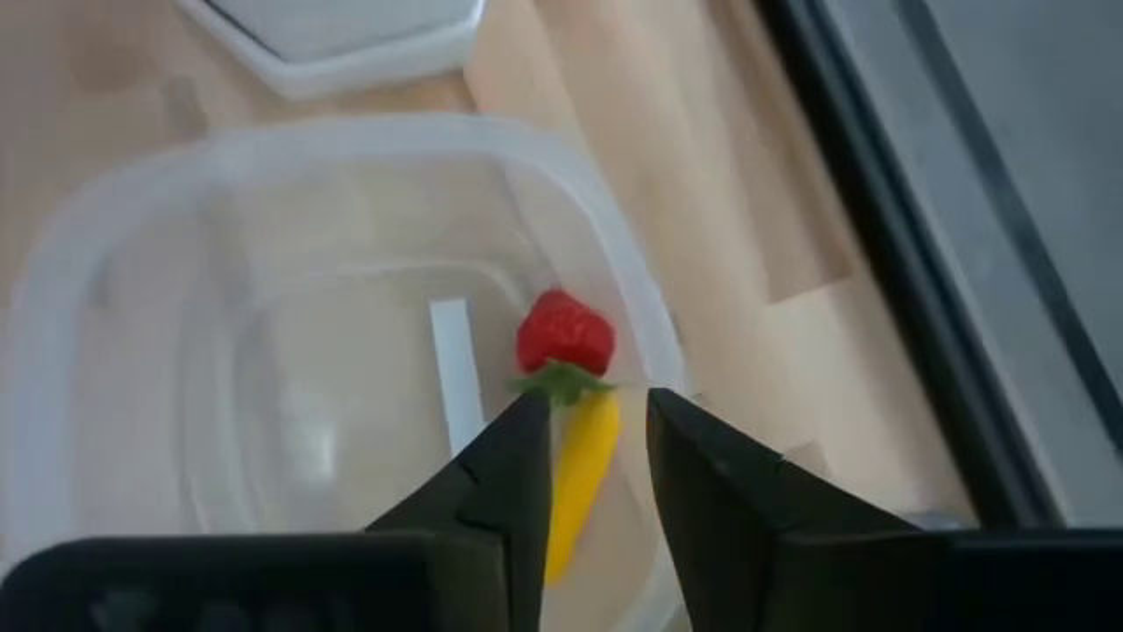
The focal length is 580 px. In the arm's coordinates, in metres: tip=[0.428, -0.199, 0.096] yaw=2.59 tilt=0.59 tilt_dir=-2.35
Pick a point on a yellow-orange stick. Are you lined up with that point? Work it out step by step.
Yellow-orange stick: pixel (579, 466)
Spot straight below the gripper: (546, 427)
Offset right in the image ≈ 0.006 m
Offset up in the image ≈ -0.012 m
Image right, in the arm's axes = (cos(yaw), sin(yaw)) = (cos(2.59), sin(2.59)) = (-0.852, 0.524)
Image up, in the arm's axes = (-sin(yaw), cos(yaw)) = (-0.524, -0.852)
Move = offset right * image right + offset up * image up = 0.006 * (-0.852, 0.524) + (-0.012) * (-0.524, -0.852) = (0.001, 0.013) m
New position = tip + move = (0.428, -0.199) + (0.001, 0.013) = (0.429, -0.186) m
Distance to move = sqrt(0.001^2 + 0.013^2) = 0.013 m
Lined up (within 0.02 m)? 0.013 < 0.02, so yes
